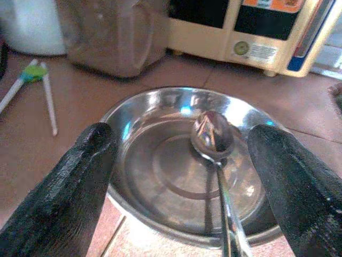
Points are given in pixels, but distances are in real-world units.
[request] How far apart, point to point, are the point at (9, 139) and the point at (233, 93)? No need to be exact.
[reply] Approx. 256 millimeters.
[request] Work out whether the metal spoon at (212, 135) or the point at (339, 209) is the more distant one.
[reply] The metal spoon at (212, 135).
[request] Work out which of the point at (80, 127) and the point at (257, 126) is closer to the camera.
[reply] The point at (257, 126).
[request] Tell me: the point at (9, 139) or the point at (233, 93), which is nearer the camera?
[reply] The point at (9, 139).
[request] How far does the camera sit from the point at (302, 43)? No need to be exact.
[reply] Approx. 281 millimeters.
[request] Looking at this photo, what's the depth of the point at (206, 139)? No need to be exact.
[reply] Approx. 192 millimeters.
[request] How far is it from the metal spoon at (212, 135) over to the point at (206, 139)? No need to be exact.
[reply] Approx. 7 millimeters.
